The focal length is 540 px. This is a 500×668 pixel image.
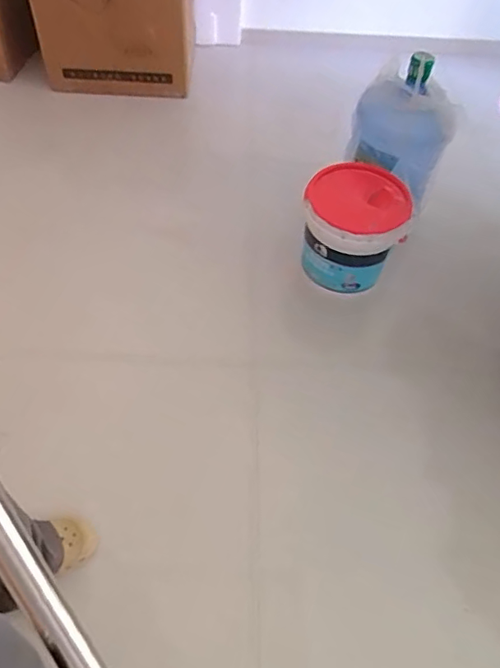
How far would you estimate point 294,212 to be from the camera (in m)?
2.108

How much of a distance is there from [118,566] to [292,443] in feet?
1.627

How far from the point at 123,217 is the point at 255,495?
55.92 inches

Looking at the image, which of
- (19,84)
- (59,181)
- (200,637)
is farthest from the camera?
(59,181)

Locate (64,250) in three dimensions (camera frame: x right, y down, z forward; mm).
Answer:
(-788, -353, 2262)

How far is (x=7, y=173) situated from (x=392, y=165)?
1589 mm

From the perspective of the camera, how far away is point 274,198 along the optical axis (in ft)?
6.978

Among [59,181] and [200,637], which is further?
[59,181]

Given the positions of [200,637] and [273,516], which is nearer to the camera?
[200,637]

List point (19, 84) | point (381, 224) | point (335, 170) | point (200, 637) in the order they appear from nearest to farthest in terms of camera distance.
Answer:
point (200, 637), point (381, 224), point (335, 170), point (19, 84)

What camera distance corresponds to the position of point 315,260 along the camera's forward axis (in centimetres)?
140.3

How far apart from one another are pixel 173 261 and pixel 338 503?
51.21 inches

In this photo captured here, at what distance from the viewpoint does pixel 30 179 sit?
2202mm

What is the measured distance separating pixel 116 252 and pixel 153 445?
116.5 cm

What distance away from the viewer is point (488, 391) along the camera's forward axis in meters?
1.391

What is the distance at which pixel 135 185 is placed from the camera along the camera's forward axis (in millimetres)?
2243

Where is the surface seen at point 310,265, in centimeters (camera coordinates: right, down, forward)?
(16.1, -18.3, 143.6)

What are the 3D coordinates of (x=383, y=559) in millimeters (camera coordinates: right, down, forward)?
(293, 494, 1208)

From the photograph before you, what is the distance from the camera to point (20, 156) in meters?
2.188

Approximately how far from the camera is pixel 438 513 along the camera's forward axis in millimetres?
1267

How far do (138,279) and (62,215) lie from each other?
42.1cm

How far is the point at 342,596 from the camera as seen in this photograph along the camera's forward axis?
115.4cm

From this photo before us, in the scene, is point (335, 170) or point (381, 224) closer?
point (381, 224)
